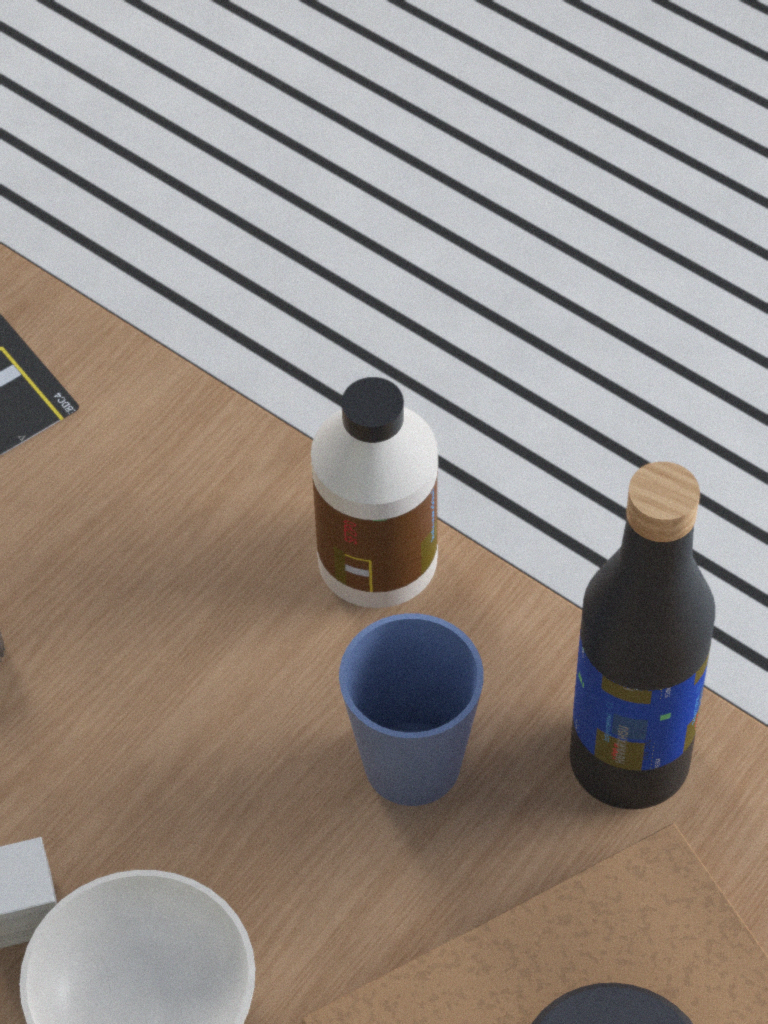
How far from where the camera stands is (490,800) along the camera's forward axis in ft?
4.19

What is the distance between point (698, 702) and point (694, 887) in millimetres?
87

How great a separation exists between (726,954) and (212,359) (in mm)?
1248

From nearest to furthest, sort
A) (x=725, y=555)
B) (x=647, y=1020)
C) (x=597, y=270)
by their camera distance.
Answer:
(x=647, y=1020)
(x=725, y=555)
(x=597, y=270)

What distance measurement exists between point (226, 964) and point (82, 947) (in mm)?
69

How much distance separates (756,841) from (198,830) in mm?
271

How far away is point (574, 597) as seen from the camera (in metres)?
2.21

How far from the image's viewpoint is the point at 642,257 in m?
2.42

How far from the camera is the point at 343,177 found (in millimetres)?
2480

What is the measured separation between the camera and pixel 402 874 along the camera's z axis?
1.26 metres

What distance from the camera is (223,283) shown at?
7.904 feet

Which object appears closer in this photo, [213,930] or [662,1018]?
[662,1018]

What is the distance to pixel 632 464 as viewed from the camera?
7.502 feet

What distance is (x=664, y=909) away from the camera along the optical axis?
1.21 meters

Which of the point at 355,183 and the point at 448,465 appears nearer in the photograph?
the point at 448,465

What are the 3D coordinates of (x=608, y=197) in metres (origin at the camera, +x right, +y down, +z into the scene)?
(0.212, -0.297, 2.461)

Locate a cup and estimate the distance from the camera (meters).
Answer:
(411,695), 1.282 meters

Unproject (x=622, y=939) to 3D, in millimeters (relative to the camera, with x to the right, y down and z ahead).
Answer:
(110, 198, 1205)
